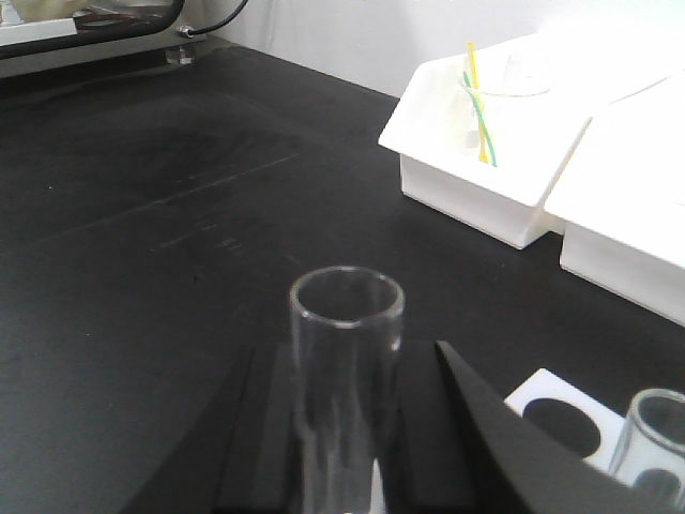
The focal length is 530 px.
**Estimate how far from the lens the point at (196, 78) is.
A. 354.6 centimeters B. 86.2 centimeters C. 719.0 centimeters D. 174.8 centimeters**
B. 86.2 centimeters

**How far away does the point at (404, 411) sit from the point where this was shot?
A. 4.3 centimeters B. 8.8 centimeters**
B. 8.8 centimeters

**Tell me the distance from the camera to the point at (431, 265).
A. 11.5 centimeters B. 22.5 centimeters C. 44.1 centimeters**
C. 44.1 centimeters

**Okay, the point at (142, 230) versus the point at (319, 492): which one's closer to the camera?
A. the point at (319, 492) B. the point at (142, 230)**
A. the point at (319, 492)

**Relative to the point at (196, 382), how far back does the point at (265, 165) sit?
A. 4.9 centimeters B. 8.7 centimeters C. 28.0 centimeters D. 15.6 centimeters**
C. 28.0 centimeters

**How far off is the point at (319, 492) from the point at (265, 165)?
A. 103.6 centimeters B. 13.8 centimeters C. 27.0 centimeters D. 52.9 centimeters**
D. 52.9 centimeters

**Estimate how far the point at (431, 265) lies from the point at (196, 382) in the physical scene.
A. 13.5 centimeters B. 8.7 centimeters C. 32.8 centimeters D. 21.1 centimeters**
D. 21.1 centimeters

